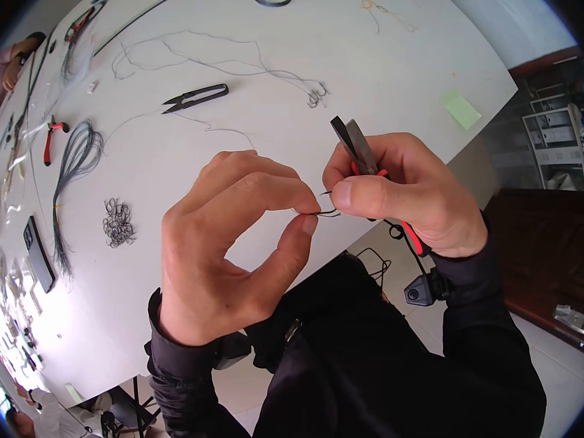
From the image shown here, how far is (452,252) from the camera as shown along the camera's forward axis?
145 millimetres

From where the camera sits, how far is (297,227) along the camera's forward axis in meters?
0.124

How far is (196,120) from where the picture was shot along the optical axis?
256 mm

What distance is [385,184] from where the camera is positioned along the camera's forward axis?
4.03 inches

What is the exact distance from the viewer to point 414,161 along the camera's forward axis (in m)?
0.121

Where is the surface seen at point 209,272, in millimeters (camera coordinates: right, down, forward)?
(-38, 24, 96)

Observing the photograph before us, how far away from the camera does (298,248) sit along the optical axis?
0.120 metres

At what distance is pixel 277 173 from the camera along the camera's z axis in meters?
0.117

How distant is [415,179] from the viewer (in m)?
0.123

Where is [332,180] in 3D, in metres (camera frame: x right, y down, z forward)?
(0.025, -0.024, 0.134)

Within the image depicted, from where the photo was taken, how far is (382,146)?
0.128 meters

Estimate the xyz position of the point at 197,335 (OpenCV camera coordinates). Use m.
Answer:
(-0.057, 0.069, 0.113)
